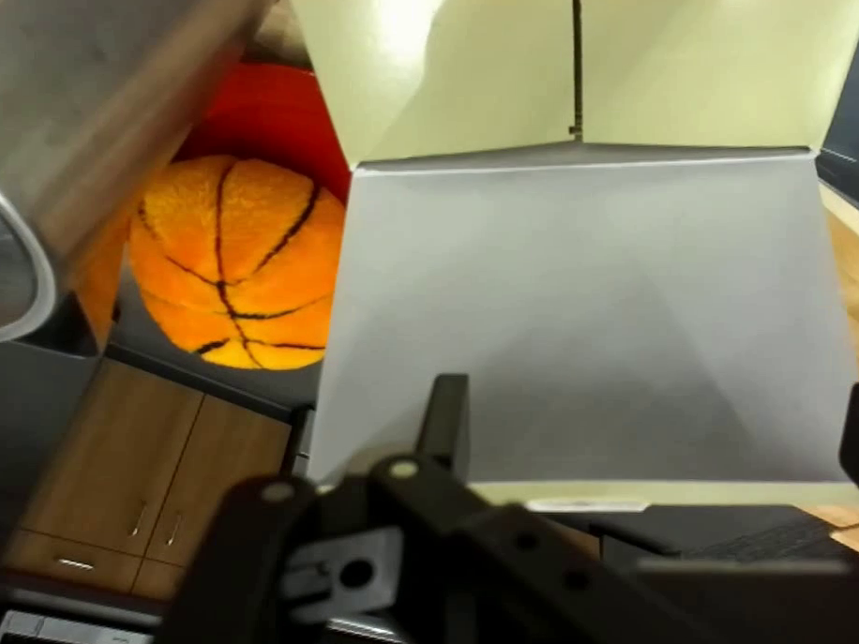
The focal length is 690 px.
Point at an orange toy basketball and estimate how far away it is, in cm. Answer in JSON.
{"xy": [237, 228], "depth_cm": 37.5}
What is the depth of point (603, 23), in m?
0.189
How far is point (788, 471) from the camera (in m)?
0.177
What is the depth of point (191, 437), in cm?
227.0
